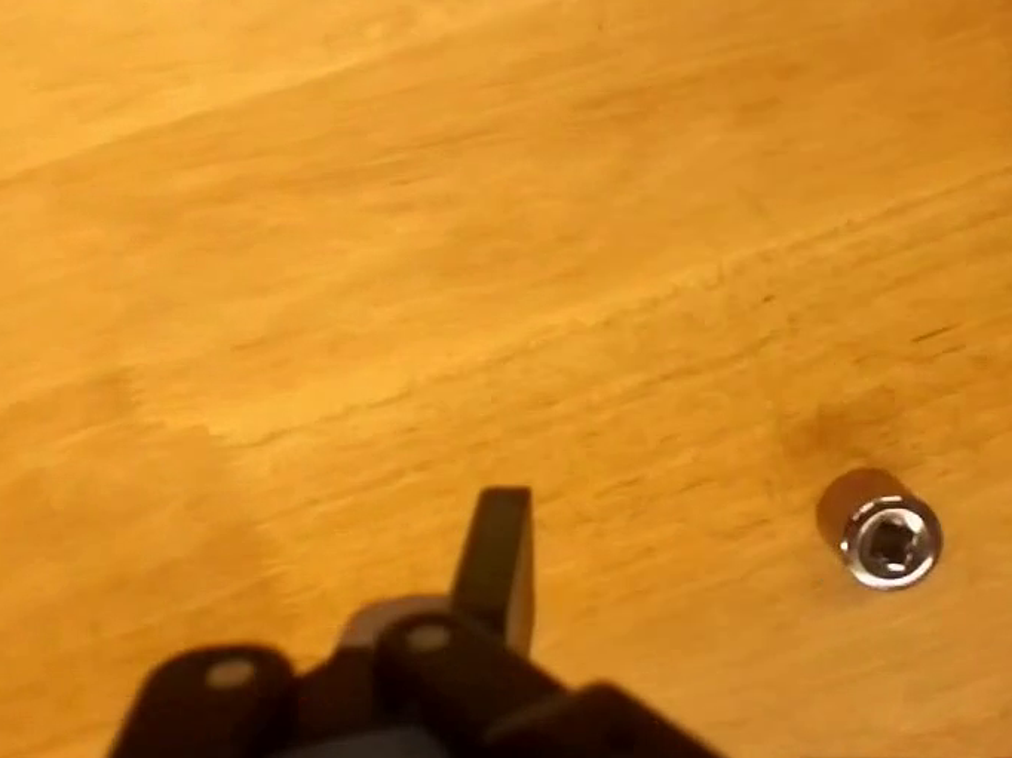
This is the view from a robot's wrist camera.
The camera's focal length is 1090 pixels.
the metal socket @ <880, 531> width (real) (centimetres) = 2.4
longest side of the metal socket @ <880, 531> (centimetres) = 3.5
